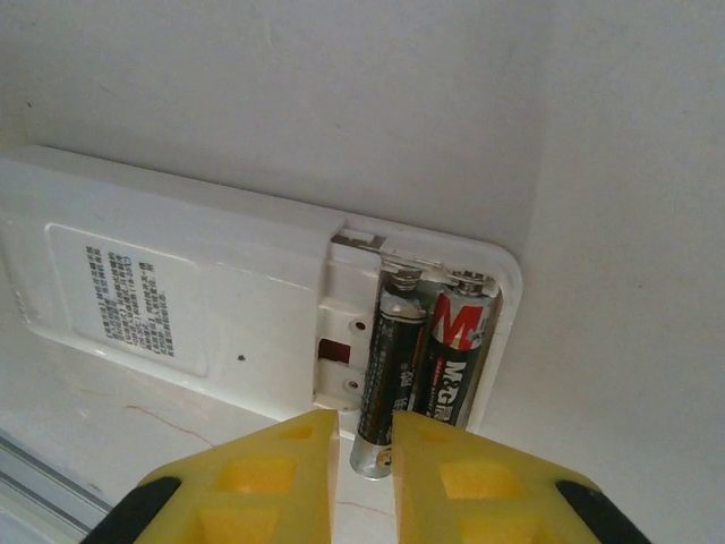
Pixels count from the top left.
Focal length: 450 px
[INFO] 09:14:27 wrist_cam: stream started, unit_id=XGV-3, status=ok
**Question:** Say how far the smooth white remote at <193, 289> is from the red-marked battery at <455, 346>.
**Answer:** 5.6 centimetres.

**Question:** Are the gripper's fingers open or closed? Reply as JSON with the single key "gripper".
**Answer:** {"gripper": "open"}

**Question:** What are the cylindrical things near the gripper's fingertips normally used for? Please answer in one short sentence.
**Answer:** They are batteries, normally used to supply power to small electronic devices.

**Question:** The red-marked battery at <455, 346> is how far from the camera?
**Answer:** 8.3 centimetres.

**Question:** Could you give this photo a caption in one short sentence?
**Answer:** Yellow gripper fingers reach toward the open battery compartment of a white remote control.

**Question:** From the camera, how far is the smooth white remote at <193, 289>?
**Answer:** 9.5 centimetres.

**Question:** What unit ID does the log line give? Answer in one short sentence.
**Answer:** The unit ID in the log line is XGV-3.

